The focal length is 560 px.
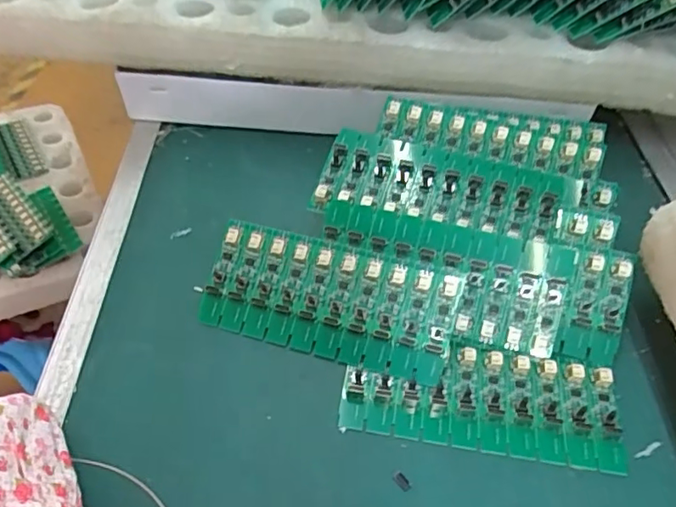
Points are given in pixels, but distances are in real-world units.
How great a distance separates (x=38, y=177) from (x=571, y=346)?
65.9 centimetres

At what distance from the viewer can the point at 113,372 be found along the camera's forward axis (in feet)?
0.961

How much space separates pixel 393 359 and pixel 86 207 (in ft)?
1.712

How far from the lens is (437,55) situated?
39.8cm

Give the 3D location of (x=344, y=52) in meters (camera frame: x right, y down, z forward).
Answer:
(0.004, -0.136, 0.399)

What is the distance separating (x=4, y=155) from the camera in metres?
0.739

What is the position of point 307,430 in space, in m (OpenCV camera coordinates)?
(-0.015, 0.088, 0.272)

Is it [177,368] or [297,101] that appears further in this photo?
[297,101]

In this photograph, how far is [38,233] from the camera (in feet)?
2.009

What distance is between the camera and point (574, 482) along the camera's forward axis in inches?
10.16

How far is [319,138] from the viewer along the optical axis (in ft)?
1.441

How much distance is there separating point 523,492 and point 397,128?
23.0 cm

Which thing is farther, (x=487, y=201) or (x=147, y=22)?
(x=147, y=22)

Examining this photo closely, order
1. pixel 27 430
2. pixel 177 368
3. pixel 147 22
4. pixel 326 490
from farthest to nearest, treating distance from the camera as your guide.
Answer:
pixel 147 22, pixel 177 368, pixel 326 490, pixel 27 430

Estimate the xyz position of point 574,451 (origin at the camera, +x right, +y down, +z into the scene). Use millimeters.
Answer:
(115, 96, 267)

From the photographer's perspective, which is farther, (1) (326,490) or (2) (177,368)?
(2) (177,368)

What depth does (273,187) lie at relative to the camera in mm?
400

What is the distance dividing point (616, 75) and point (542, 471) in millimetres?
277

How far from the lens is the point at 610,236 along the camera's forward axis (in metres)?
0.324

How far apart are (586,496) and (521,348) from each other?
8.0 cm

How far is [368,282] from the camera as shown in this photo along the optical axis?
309 millimetres

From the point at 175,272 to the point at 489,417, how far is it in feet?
0.657

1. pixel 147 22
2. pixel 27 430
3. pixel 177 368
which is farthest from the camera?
pixel 147 22
